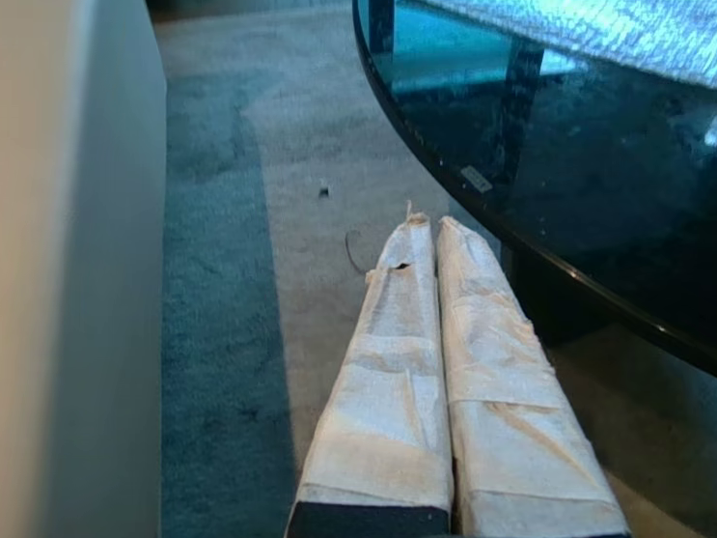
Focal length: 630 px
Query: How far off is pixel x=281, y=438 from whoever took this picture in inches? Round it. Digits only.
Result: 30
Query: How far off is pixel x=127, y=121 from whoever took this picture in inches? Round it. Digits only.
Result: 25
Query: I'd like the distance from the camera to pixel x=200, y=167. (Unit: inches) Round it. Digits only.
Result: 43
